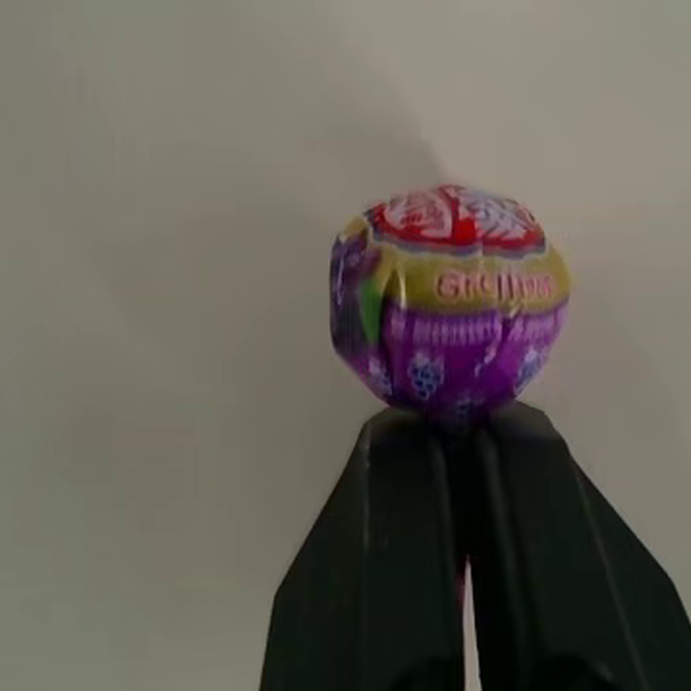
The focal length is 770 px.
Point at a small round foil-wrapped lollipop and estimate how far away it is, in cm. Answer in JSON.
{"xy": [448, 276], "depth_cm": 8.0}
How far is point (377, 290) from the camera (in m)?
0.082
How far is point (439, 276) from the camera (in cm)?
8.0
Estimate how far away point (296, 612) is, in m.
0.065
